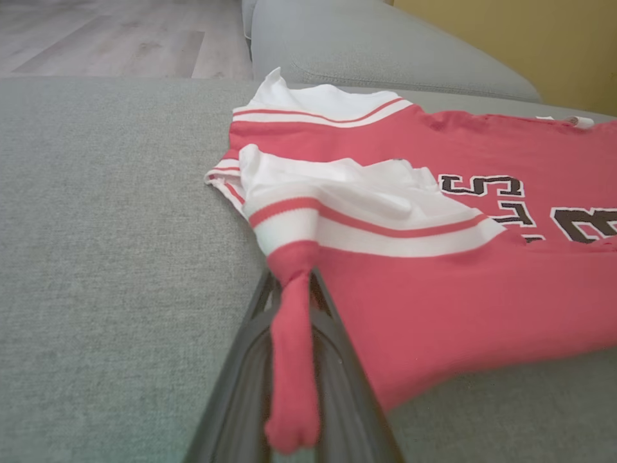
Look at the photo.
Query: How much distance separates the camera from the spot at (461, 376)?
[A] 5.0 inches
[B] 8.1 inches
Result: [A]
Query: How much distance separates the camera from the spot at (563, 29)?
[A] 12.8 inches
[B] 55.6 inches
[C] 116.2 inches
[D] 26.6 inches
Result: [D]
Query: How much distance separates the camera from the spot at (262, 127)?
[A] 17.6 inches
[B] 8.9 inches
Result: [B]
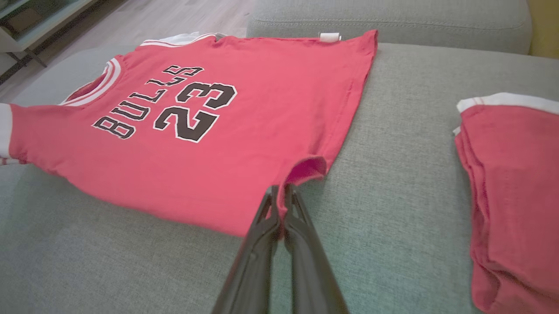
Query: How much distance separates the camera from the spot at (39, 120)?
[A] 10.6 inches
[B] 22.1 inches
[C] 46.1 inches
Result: [A]
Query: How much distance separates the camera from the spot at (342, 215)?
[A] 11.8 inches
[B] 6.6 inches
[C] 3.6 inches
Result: [B]
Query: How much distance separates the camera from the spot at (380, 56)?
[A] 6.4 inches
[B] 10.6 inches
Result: [B]
